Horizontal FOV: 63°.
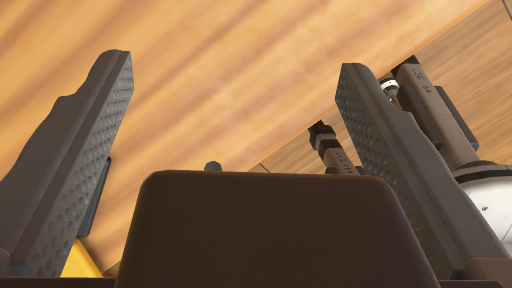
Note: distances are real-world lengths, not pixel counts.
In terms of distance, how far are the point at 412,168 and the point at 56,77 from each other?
16.43 inches

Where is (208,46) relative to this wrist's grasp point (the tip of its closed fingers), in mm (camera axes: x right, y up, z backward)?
(-41, 72, -259)

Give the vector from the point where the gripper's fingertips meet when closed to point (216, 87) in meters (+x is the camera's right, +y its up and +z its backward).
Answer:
(-0.035, 0.034, -0.286)

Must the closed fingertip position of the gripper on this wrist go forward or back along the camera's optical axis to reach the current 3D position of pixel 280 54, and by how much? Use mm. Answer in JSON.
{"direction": "forward", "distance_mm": 269}

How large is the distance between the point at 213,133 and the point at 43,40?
198 mm

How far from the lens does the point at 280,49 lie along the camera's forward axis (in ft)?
1.417

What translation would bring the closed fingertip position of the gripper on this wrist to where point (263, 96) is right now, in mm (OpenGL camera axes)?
(16, 25, -296)

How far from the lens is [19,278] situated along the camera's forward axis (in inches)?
2.42

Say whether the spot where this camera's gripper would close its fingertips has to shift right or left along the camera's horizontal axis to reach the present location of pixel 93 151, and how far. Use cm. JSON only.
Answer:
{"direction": "left", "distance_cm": 3.6}

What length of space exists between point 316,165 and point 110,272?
1009 millimetres

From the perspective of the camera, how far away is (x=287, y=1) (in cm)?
40.4

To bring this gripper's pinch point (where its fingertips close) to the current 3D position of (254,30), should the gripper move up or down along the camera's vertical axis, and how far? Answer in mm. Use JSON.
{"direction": "up", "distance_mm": 86}

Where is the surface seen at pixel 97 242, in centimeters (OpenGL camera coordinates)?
(-22.0, -13.6, -58.0)

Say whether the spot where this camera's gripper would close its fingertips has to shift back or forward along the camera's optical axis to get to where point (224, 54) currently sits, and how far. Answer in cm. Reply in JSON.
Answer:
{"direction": "forward", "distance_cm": 26.5}

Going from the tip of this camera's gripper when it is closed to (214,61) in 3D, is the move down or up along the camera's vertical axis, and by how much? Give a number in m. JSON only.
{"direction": "up", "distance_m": 0.059}

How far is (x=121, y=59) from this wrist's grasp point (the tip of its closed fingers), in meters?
0.044

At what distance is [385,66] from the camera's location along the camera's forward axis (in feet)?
1.475

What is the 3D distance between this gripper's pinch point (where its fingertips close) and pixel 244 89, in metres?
0.292

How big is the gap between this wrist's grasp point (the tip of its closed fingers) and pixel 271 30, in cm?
26.9

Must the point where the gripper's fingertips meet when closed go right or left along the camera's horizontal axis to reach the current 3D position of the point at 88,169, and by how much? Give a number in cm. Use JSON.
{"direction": "left", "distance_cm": 3.6}
